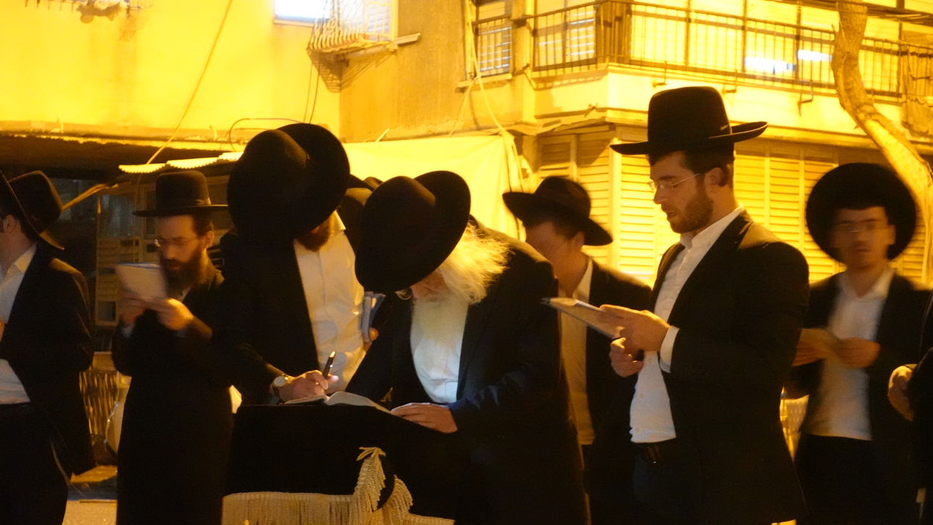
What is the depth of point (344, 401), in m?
4.980
